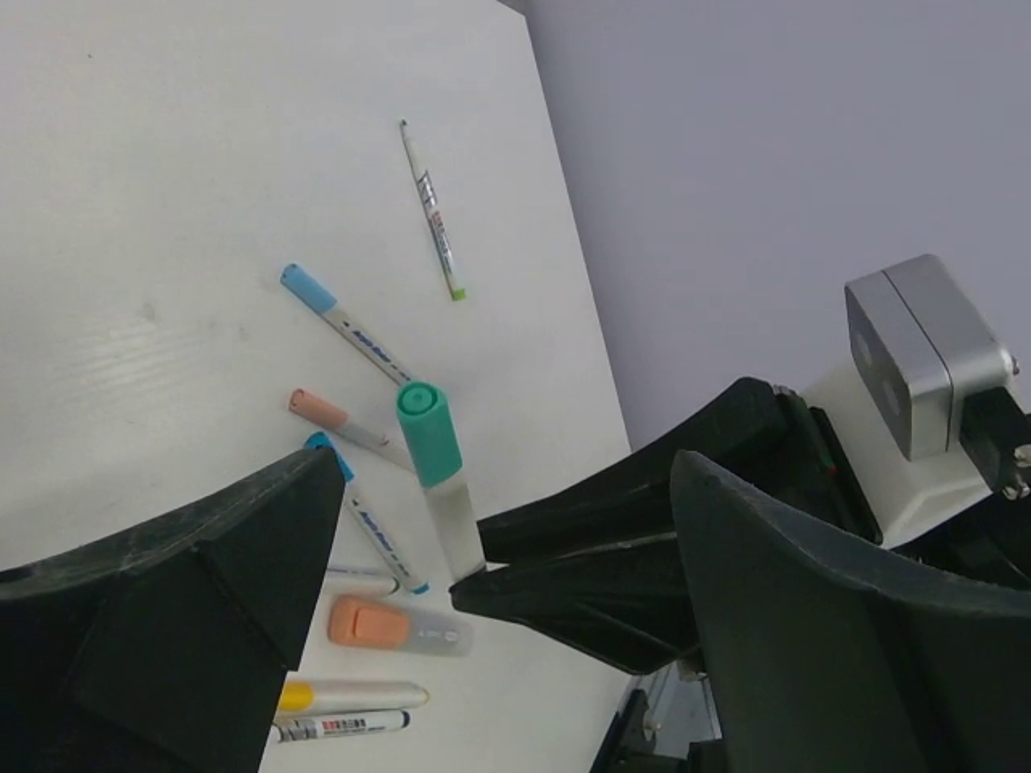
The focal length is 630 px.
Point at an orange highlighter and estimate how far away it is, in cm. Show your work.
Pixel: (366, 624)
Endpoints: (398, 650), (402, 610)
Size in the image = √((402 − 398)² + (650 − 610)²) = 40 px
True size ≈ 2.2 cm
Depth = focal length × true size ÷ size in the image = 630 × 2.2 ÷ 40 = 34.6 cm
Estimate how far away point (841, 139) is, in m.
0.613
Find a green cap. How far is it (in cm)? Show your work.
Pixel: (424, 414)
Endpoints: (407, 439), (451, 425)
Size in the image = √((451 − 407)² + (439 − 425)²) = 46 px
True size ≈ 1.1 cm
Depth = focal length × true size ÷ size in the image = 630 × 1.1 ÷ 46 = 15.1 cm
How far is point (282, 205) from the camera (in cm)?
34.1
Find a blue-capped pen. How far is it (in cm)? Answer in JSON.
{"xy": [384, 543], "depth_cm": 36.4}
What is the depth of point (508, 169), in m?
0.580
